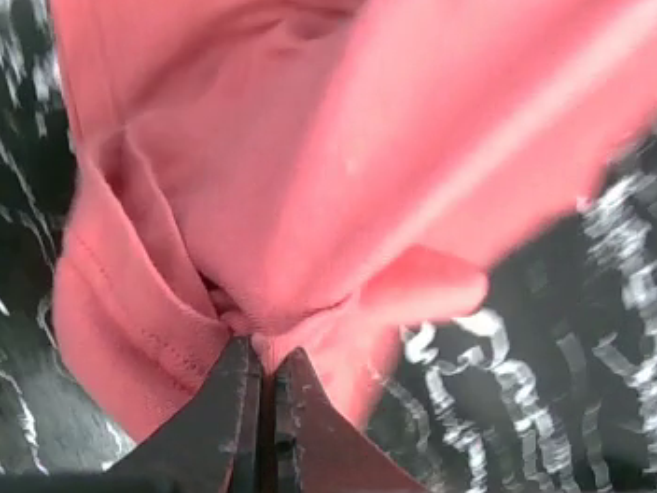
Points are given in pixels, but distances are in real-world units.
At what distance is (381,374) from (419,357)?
0.089 ft

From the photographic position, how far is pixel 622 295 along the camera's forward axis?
1.663 ft

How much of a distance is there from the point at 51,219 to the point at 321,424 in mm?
286

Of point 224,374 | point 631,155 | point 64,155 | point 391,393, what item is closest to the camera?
point 224,374

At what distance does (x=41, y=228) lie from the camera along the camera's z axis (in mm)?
345

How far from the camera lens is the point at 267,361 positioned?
0.128 meters

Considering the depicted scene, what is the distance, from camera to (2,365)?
333 mm

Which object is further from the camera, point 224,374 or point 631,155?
point 631,155

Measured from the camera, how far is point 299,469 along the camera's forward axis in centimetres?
8.1

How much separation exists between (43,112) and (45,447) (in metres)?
0.162

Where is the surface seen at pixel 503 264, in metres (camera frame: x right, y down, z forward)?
(0.109, 0.011, 0.464)

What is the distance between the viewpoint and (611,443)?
1.623 feet

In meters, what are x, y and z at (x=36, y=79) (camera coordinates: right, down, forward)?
(-0.143, -0.082, 0.348)

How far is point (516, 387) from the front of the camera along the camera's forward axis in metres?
0.463

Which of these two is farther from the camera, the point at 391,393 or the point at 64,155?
the point at 391,393

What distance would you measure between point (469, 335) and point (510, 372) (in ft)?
0.129

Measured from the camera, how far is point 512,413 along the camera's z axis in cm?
46.1
